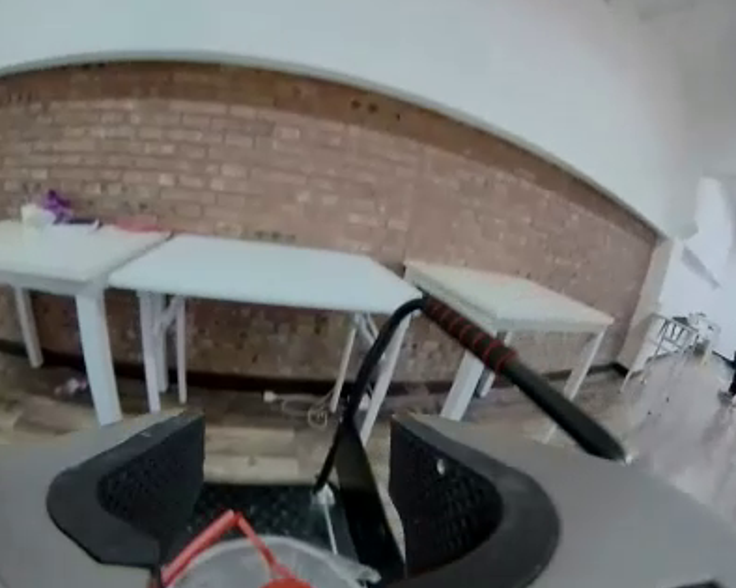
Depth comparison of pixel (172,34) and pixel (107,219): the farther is pixel (107,219).
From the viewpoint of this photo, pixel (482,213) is 54.9 inches away.
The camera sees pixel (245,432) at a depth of 41.4 inches.
